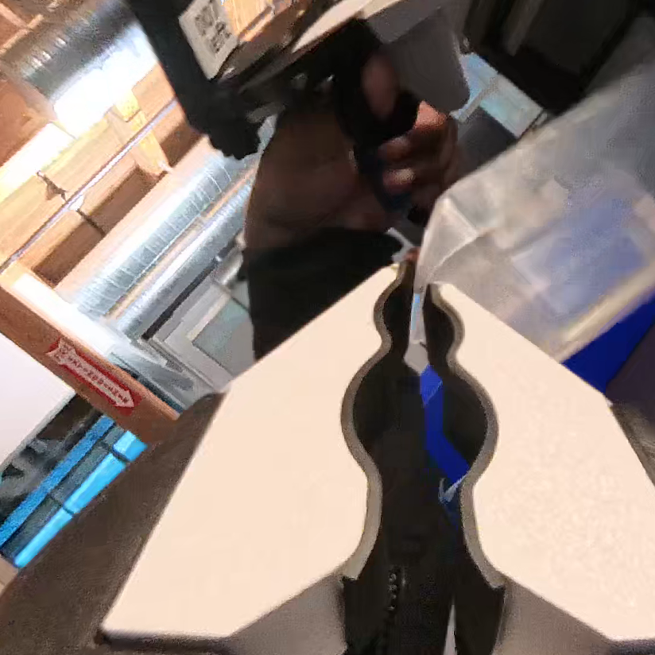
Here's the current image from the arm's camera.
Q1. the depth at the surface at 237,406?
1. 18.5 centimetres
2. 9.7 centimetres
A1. 2. 9.7 centimetres

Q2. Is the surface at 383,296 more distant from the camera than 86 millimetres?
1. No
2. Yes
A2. 2. Yes

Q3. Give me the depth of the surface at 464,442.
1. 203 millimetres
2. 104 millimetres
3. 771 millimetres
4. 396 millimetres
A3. 2. 104 millimetres

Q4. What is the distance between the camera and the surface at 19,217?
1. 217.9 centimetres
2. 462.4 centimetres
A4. 2. 462.4 centimetres

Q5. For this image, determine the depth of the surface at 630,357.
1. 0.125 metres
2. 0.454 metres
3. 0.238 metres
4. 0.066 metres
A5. 2. 0.454 metres

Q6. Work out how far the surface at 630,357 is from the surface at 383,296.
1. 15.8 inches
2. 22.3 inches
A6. 1. 15.8 inches

